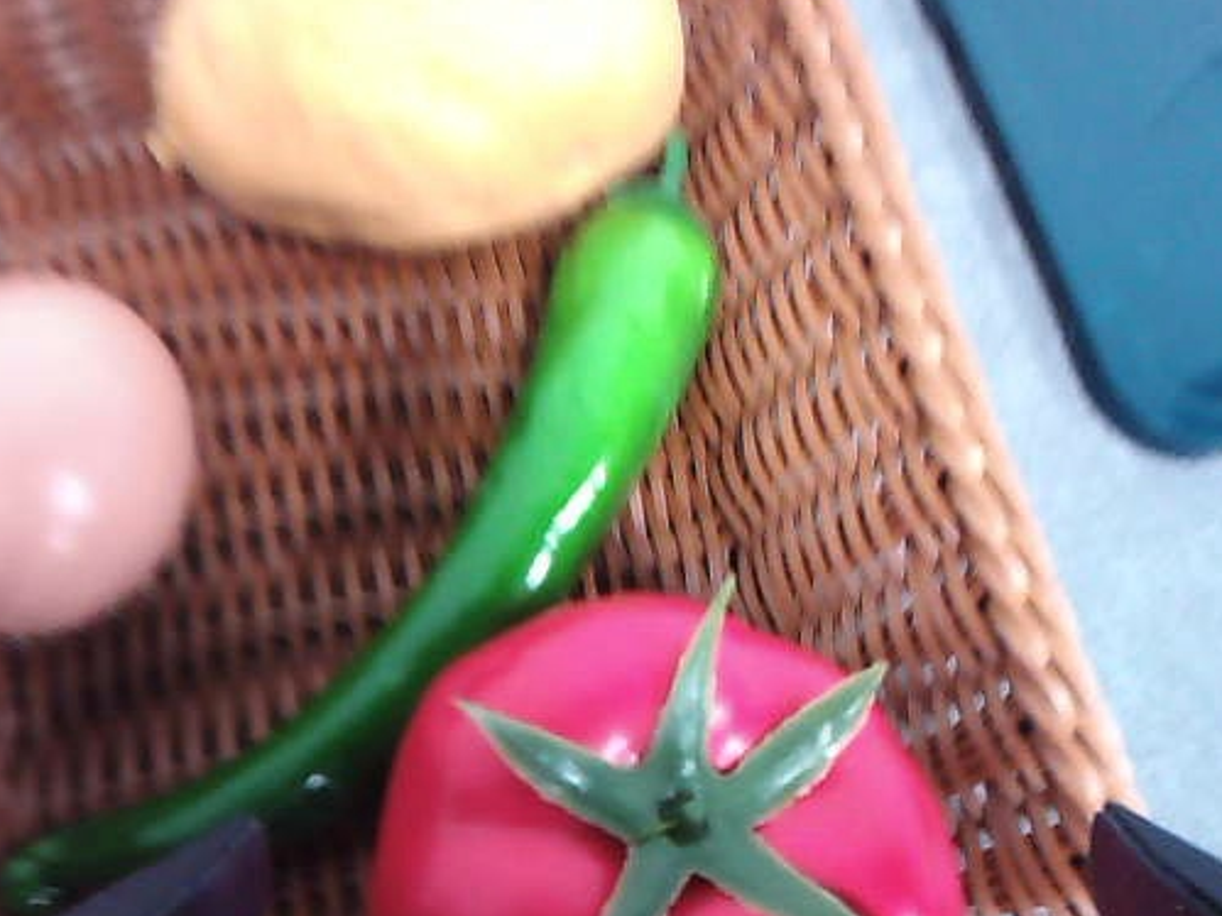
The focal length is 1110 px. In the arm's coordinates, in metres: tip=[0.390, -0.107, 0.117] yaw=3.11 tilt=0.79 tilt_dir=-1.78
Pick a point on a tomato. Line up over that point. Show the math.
Tomato: at (669, 880)
Where the gripper would land: (680, 855)
Gap right in the picture: about -0.001 m
Gap up in the picture: about -0.003 m
Picture right, in the arm's axes = (cos(yaw), sin(yaw)) = (cos(3.11), sin(3.11)) = (-1.000, 0.032)
Picture up, in the arm's axes = (-sin(yaw), cos(yaw)) = (-0.032, -1.000)
Move = gap right * picture right + gap up * picture up = -0.001 * (-1.000, 0.032) + (-0.003) * (-0.032, -1.000) = (0.001, 0.003) m
New position = tip + move = (0.390, -0.107) + (0.001, 0.003) = (0.391, -0.104) m
Distance to move = sqrt(0.001^2 + 0.003^2) = 0.003 m
Lined up to begin with (within 0.02 m)? 0.003 < 0.02, so yes
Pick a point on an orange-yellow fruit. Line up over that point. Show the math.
Orange-yellow fruit: at (415, 96)
Where the gripper would land: (680, 855)
Gap right in the picture: about -0.041 m
Gap up in the picture: about 0.121 m
Picture right, in the arm's axes = (cos(yaw), sin(yaw)) = (cos(3.11), sin(3.11)) = (-1.000, 0.032)
Picture up, in the arm's axes = (-sin(yaw), cos(yaw)) = (-0.032, -1.000)
Move = gap right * picture right + gap up * picture up = -0.041 * (-1.000, 0.032) + 0.121 * (-0.032, -1.000) = (0.037, -0.122) m
New position = tip + move = (0.390, -0.107) + (0.037, -0.122) = (0.427, -0.229) m
Distance to move = sqrt(0.037^2 + (-0.122)^2) = 0.127 m
Lined up to begin with (within 0.02 m)? 0.127 >= 0.02, so no
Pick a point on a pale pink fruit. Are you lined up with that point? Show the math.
Pale pink fruit: at (33, 454)
Where the gripper would land: (680, 855)
Gap right in the picture: about -0.092 m
Gap up in the picture: about 0.060 m
Picture right, in the arm's axes = (cos(yaw), sin(yaw)) = (cos(3.11), sin(3.11)) = (-1.000, 0.032)
Picture up, in the arm's axes = (-sin(yaw), cos(yaw)) = (-0.032, -1.000)
Move = gap right * picture right + gap up * picture up = -0.092 * (-1.000, 0.032) + 0.060 * (-0.032, -1.000) = (0.090, -0.063) m
New position = tip + move = (0.390, -0.107) + (0.090, -0.063) = (0.480, -0.170) m
Distance to move = sqrt(0.090^2 + (-0.063)^2) = 0.110 m
Lined up (within 0.02 m)? 0.110 >= 0.02, so no
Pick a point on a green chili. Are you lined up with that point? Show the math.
Green chili: at (544, 473)
Where the gripper would land: (680, 855)
Gap right in the picture: about -0.016 m
Gap up in the picture: about 0.069 m
Picture right, in the arm's axes = (cos(yaw), sin(yaw)) = (cos(3.11), sin(3.11)) = (-1.000, 0.032)
Picture up, in the arm's axes = (-sin(yaw), cos(yaw)) = (-0.032, -1.000)
Move = gap right * picture right + gap up * picture up = -0.016 * (-1.000, 0.032) + 0.069 * (-0.032, -1.000) = (0.014, -0.070) m
New position = tip + move = (0.390, -0.107) + (0.014, -0.070) = (0.404, -0.177) m
Distance to move = sqrt(0.014^2 + (-0.070)^2) = 0.071 m
Lined up (within 0.02 m)? 0.071 >= 0.02, so no
